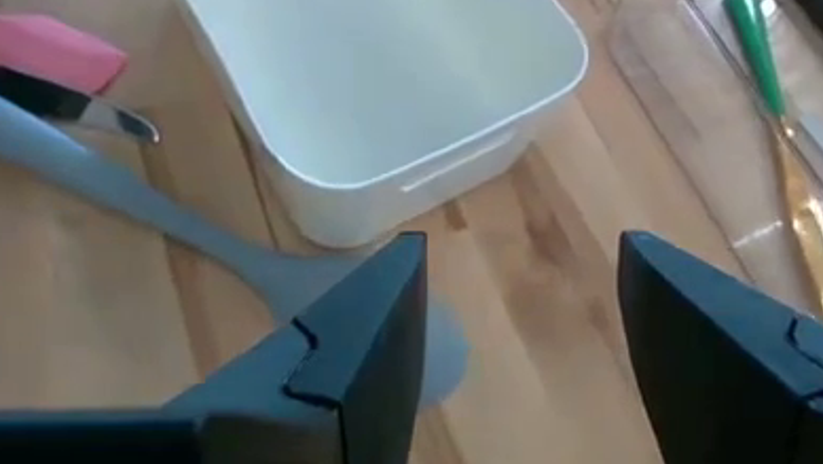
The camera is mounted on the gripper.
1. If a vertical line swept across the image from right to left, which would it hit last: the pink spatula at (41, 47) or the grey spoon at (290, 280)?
the pink spatula
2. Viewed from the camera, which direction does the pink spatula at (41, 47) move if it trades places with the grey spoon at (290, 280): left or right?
right
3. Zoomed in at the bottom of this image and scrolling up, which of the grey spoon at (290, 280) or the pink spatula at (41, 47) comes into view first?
the grey spoon
